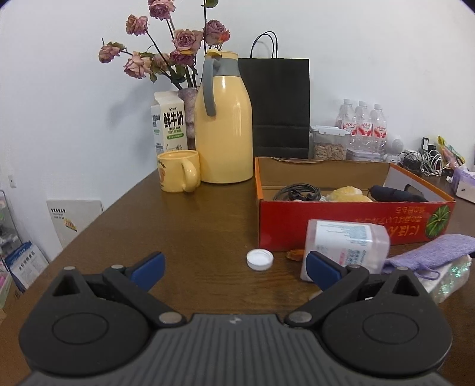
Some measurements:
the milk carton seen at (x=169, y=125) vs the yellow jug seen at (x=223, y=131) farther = milk carton
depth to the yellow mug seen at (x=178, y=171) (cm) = 45.4
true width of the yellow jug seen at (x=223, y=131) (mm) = 135
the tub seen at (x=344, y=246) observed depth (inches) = 7.2
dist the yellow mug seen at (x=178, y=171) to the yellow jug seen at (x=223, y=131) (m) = 0.131
